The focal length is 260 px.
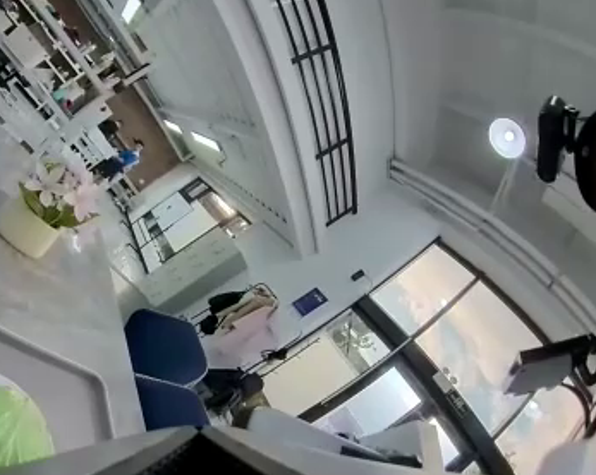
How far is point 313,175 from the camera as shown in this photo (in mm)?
3512

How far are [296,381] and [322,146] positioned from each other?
3.030 metres

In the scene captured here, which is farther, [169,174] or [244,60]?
[169,174]

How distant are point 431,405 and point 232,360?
7.822 feet

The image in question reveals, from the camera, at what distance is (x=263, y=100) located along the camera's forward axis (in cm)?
274.1

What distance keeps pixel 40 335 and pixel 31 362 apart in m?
0.074

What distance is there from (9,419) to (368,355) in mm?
3444

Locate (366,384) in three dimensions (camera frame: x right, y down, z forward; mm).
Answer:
(899, 1646, 2844)

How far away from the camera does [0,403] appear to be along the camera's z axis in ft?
0.254

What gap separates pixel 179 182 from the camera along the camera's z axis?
16.523ft

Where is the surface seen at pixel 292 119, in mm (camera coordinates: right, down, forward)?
(-5, -1310, 2959)

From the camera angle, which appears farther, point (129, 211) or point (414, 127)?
point (129, 211)

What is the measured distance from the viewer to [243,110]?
3.307 m

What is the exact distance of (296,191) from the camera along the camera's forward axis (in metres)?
3.515

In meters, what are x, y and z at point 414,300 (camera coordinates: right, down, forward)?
(1.579, 0.772, 3.514)

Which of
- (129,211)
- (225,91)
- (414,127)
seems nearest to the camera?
(225,91)

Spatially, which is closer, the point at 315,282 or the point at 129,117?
the point at 315,282

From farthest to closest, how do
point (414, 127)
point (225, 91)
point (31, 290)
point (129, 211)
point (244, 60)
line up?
1. point (129, 211)
2. point (414, 127)
3. point (225, 91)
4. point (244, 60)
5. point (31, 290)

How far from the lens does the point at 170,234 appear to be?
4514mm

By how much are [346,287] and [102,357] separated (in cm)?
341.4

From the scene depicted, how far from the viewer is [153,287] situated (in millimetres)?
3278

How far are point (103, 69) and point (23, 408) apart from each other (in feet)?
8.842

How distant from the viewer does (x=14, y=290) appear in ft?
0.742
